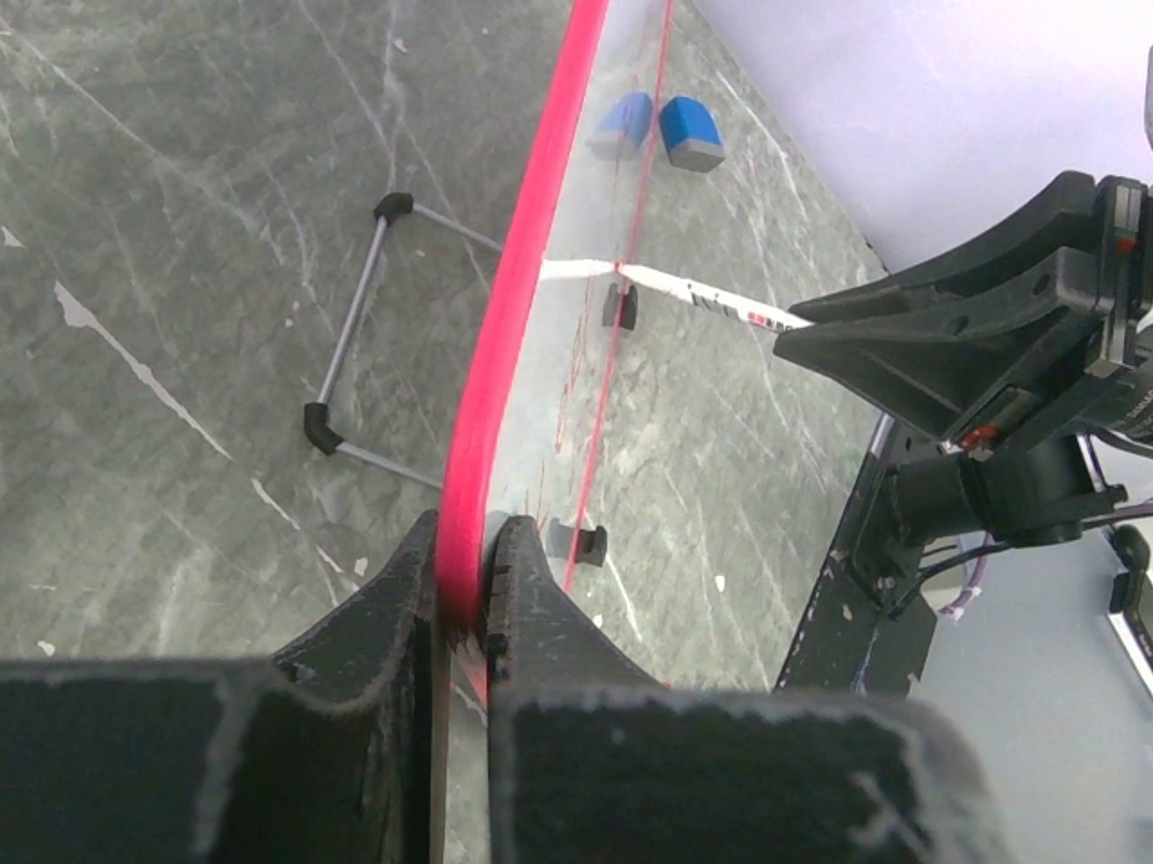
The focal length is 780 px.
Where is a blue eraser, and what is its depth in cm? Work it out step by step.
Position in the image: (689, 130)
Edges: (679, 96), (702, 171)
Span in the image = √((702 − 679)² + (171 − 96)²) = 78 px
Real span ≈ 5.8 cm
Distance = focal length × real span / span in the image = 780 × 5.8 / 78 = 58.0 cm
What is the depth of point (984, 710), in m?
0.620
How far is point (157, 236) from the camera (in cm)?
34.3
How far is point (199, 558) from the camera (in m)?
0.317
